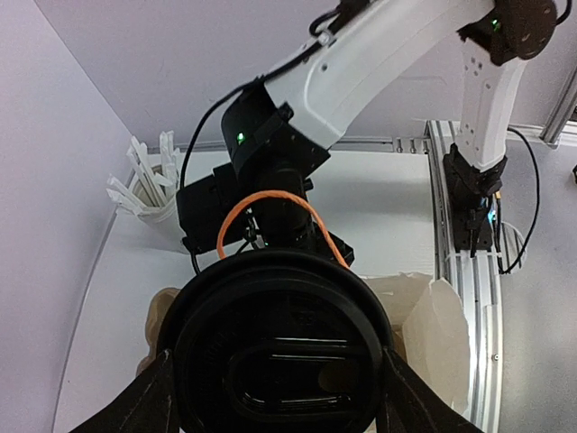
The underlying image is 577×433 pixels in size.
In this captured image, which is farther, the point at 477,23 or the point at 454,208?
the point at 454,208

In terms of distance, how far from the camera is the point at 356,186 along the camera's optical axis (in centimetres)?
57.2

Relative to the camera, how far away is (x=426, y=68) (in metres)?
0.473

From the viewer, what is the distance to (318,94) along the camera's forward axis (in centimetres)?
19.1

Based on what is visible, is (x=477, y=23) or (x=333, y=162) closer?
(x=477, y=23)

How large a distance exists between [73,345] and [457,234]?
805 millimetres

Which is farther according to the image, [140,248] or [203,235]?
[140,248]

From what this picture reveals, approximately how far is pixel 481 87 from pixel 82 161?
75.8 cm

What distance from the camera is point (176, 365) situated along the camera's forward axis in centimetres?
8.2

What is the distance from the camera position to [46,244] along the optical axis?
516 mm

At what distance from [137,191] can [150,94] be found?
272 mm

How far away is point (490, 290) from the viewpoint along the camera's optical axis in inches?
15.83

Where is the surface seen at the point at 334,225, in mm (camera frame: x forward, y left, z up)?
(542, -98, -26)

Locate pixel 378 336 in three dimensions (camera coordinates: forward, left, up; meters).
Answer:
(0.092, -0.032, -0.041)

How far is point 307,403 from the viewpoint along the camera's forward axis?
8.4 cm

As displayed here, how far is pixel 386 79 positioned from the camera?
19.1cm

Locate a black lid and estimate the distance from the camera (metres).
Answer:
(279, 343), 0.086 metres

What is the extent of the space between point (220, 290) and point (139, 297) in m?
0.559
